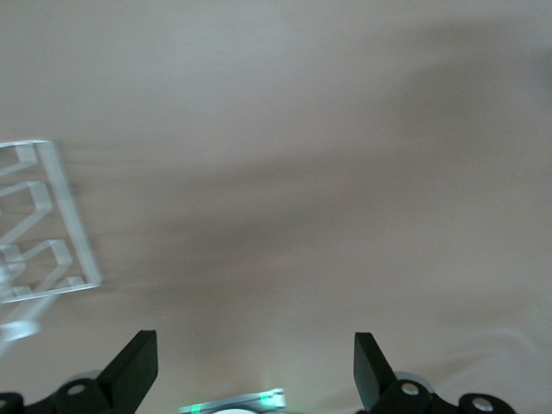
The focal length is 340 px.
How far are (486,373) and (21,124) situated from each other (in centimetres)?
93.9

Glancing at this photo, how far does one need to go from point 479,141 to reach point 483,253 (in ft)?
0.676

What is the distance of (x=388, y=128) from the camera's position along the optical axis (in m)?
0.497

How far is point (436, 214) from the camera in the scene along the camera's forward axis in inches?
21.92

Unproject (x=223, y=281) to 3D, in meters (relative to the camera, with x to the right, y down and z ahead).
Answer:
(-0.090, 0.116, 0.549)

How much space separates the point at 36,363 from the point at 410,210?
0.674 meters

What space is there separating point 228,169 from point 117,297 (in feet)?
0.912

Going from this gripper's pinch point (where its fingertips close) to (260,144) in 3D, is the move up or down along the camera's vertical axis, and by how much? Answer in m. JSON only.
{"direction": "up", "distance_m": 0.158}

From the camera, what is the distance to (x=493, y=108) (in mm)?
507

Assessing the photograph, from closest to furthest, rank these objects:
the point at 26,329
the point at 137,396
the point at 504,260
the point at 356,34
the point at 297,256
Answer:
the point at 137,396
the point at 26,329
the point at 356,34
the point at 297,256
the point at 504,260

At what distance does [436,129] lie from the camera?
1.664ft

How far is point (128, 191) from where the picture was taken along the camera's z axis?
0.481m

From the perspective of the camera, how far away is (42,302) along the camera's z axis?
51.9cm

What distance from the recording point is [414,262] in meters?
0.583

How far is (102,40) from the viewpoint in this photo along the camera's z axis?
41.4 cm

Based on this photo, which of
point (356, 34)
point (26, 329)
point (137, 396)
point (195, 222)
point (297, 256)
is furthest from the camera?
point (297, 256)

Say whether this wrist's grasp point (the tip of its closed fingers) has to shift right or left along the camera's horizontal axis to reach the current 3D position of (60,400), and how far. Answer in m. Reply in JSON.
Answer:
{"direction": "left", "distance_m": 0.054}

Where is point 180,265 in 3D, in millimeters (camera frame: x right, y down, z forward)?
(-155, 86, 530)

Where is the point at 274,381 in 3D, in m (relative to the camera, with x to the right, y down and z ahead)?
(-0.008, 0.326, 0.634)

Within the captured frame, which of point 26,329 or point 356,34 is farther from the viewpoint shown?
point 356,34

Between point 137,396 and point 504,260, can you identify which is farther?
point 504,260

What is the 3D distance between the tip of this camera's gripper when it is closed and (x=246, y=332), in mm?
452

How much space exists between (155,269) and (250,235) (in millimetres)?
159

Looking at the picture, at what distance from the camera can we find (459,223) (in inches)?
22.40

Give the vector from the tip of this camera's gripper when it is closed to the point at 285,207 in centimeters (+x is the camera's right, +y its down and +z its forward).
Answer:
(2.0, -6.7, 35.4)

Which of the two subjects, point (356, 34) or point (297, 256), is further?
point (297, 256)

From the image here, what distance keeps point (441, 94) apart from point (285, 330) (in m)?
0.461
